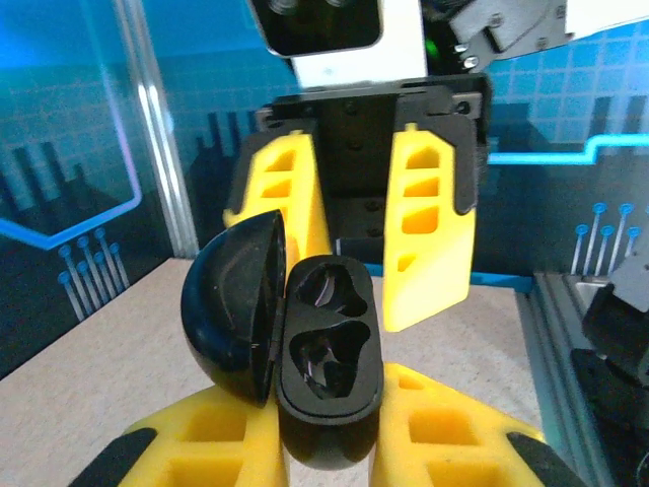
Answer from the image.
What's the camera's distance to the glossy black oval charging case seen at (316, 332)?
7.9 centimetres

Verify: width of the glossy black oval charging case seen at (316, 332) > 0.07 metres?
no

